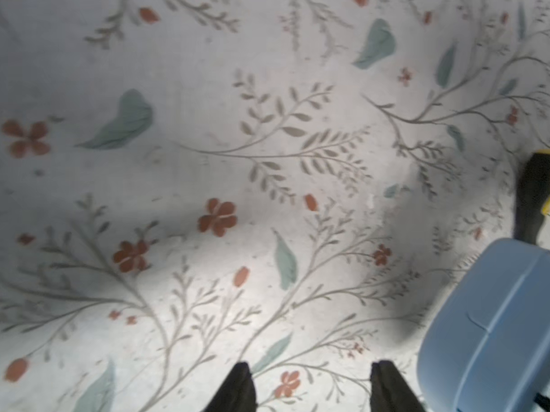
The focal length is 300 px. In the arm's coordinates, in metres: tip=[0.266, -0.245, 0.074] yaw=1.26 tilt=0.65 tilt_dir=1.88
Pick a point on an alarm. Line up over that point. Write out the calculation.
Alarm: at (499, 337)
Spot straight below the gripper: (244, 306)
Gap right in the picture ≈ 0.082 m
Gap up in the picture ≈ -0.004 m
Picture right, in the arm's axes = (cos(yaw), sin(yaw)) = (cos(1.26), sin(1.26)) = (0.306, 0.952)
Picture up, in the arm's axes = (-sin(yaw), cos(yaw)) = (-0.952, 0.306)
Move = gap right × picture right + gap up × picture up = 0.082 × (0.306, 0.952) + (-0.004) × (-0.952, 0.306) = (0.029, 0.077) m
New position = tip + move = (0.266, -0.245) + (0.029, 0.077) = (0.295, -0.168) m
Length of the move = √(0.029² + 0.077²) = 0.082 m
Already lined up (within 0.02 m)? 0.082 ≥ 0.02, so no
